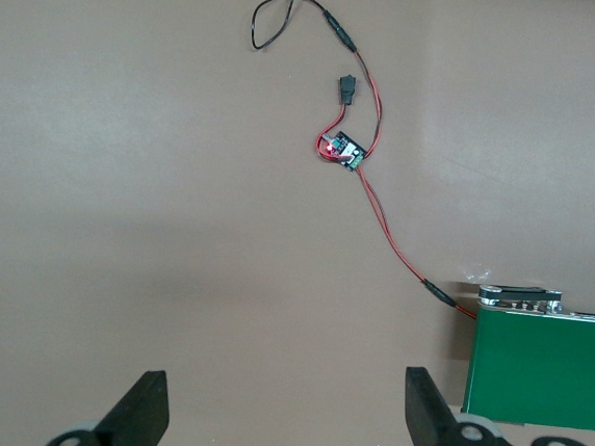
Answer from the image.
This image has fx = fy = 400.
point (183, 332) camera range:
23.9 in
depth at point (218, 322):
23.7 in
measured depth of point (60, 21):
22.5 in
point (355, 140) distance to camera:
22.2 in
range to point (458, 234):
22.4 in
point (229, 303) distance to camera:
23.6 in
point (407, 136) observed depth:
22.1 in
